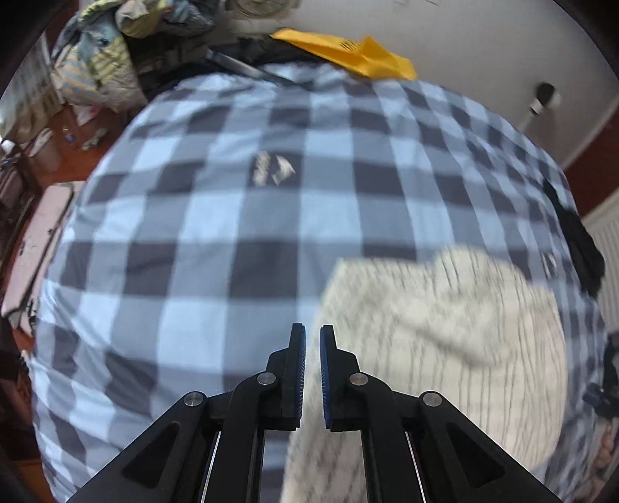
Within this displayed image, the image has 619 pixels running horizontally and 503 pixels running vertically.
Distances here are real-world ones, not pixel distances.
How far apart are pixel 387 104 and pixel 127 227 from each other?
1.650 ft

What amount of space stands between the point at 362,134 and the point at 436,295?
10.69 inches

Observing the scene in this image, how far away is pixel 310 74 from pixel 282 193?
0.365 metres

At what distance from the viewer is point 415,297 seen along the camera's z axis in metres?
0.239

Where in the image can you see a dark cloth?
(577,240)

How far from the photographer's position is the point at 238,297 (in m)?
0.215

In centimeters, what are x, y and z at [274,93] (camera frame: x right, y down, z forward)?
(-7.4, -33.0, 35.8)

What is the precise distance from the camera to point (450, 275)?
0.843 ft

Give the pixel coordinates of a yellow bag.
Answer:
[349, 50]

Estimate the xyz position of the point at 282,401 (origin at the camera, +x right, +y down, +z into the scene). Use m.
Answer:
(-0.010, 0.044, 0.069)

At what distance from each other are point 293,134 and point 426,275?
0.884ft

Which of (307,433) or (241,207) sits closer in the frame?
(307,433)

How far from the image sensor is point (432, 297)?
242 mm

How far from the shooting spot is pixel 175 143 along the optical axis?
29.1 cm

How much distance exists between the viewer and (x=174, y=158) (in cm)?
27.9

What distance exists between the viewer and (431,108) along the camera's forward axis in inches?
16.38

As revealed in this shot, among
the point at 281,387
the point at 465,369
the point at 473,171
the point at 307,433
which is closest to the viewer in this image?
the point at 281,387

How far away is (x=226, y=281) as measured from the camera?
0.220 m

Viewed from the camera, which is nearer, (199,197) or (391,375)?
(391,375)
